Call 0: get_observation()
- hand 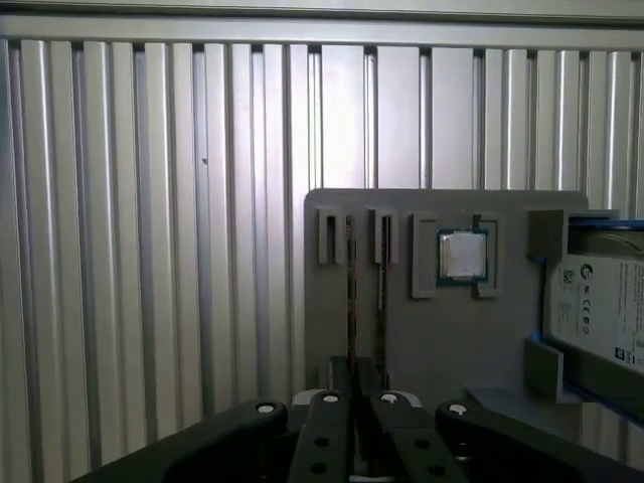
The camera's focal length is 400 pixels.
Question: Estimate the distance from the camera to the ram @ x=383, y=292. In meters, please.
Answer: 0.274 m

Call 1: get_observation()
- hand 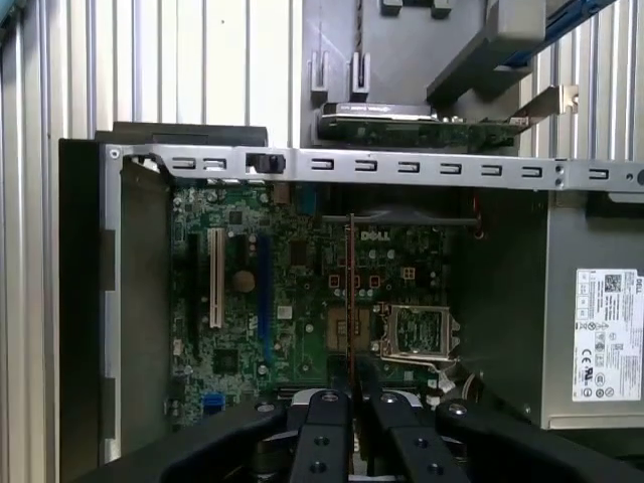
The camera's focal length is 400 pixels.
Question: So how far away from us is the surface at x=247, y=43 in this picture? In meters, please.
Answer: 0.362 m

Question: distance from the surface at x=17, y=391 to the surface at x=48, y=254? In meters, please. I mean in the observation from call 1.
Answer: 0.128 m

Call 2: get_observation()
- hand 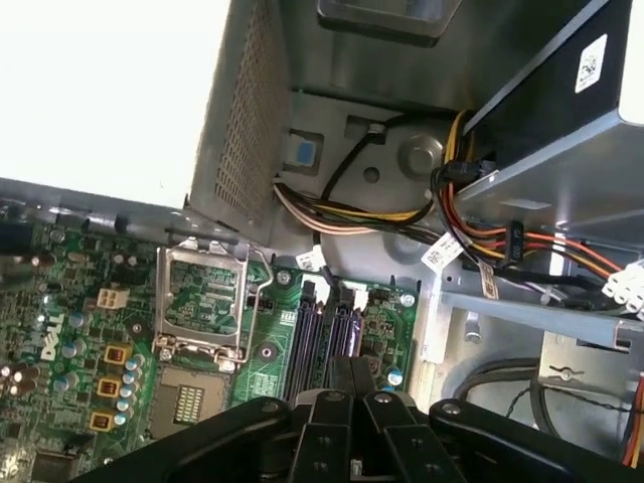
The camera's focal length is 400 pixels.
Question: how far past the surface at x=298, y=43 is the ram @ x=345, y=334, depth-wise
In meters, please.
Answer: 0.031 m

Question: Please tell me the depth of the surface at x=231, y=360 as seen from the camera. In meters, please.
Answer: 0.219 m

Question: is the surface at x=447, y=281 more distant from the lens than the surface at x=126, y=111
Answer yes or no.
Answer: Yes

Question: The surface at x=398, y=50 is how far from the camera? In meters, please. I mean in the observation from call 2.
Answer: 0.176 m

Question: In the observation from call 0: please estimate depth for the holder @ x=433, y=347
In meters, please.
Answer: 0.281 m

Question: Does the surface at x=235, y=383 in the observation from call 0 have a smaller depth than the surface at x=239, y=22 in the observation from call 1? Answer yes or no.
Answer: Yes

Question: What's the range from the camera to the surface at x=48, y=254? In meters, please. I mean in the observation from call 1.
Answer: 0.356 m

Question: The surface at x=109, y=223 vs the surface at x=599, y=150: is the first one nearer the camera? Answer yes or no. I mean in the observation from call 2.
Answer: No

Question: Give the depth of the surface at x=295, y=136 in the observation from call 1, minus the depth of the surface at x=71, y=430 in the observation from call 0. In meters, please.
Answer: 0.092 m

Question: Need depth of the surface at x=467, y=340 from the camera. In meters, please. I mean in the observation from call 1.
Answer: 0.331 m

